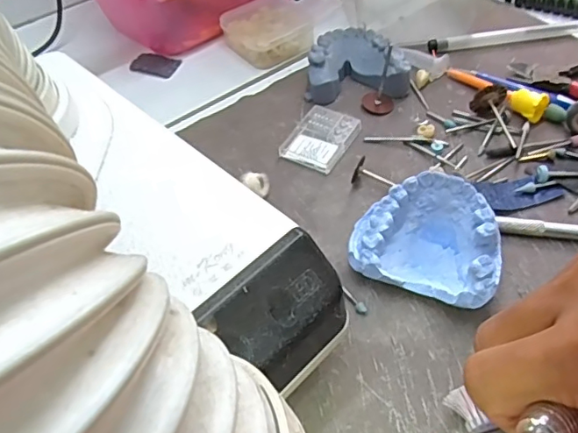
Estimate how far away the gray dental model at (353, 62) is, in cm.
36.4
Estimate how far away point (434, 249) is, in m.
0.241
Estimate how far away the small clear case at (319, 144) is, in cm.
32.9
